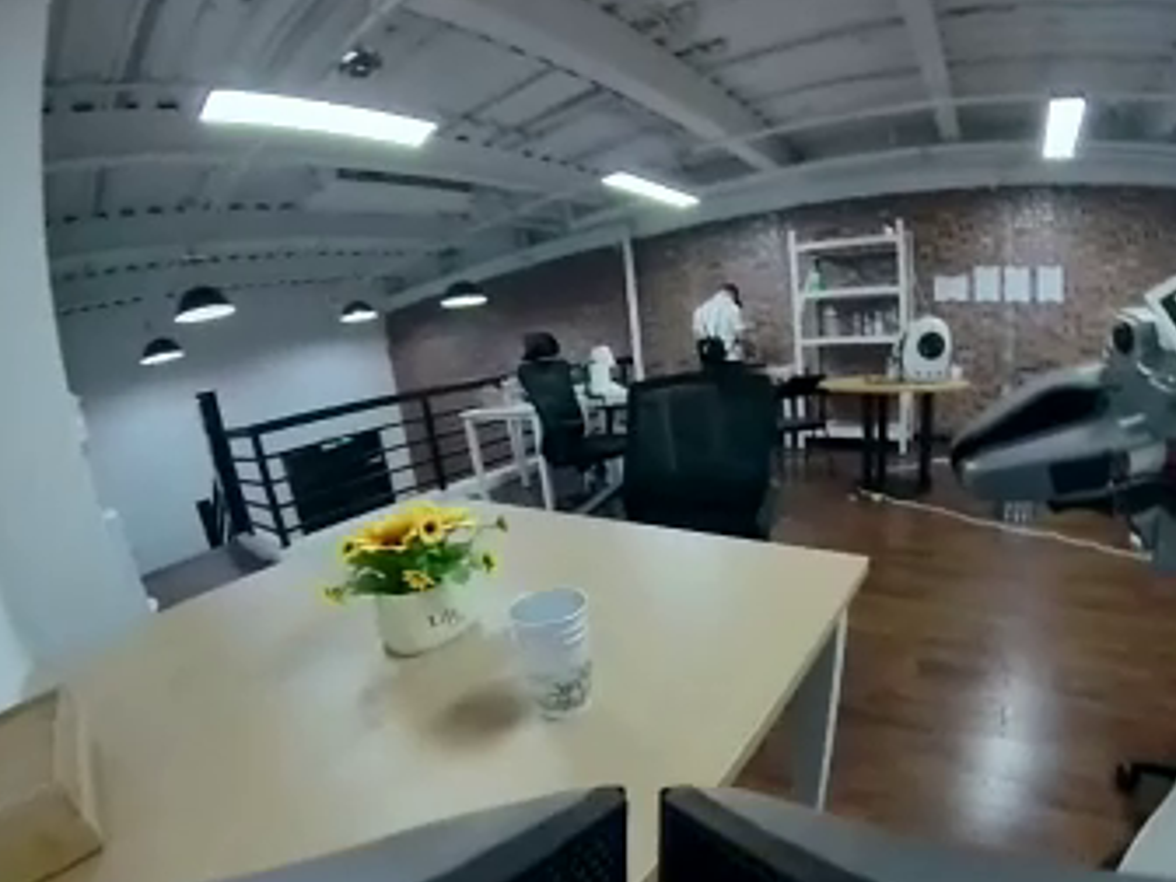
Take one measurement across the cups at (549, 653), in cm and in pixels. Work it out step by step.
Real size ≈ 11.8 cm
Edge pixels: (545, 593), (555, 719)
Size in the image = √((555 - 545)² + (719 - 593)²) = 126 px
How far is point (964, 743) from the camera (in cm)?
123.1
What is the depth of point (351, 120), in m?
1.924
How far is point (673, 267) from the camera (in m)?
4.852
